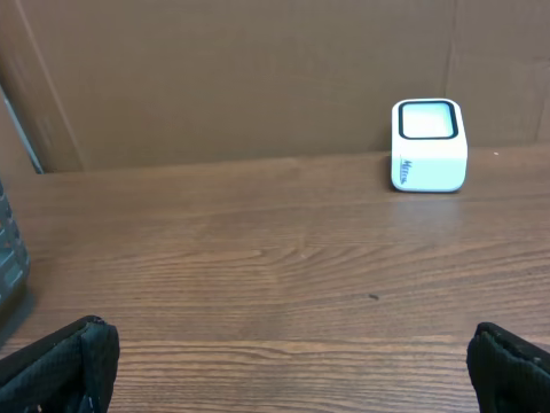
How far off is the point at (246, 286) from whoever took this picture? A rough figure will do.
Maybe 362 mm.

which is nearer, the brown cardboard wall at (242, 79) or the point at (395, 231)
Going with the point at (395, 231).

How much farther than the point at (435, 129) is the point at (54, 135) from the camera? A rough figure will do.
Roughly 226 mm.

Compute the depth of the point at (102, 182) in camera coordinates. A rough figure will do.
About 621 mm from the camera.

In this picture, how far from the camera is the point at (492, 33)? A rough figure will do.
It's 501 mm away.

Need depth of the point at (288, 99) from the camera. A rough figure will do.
It's about 590 mm away.

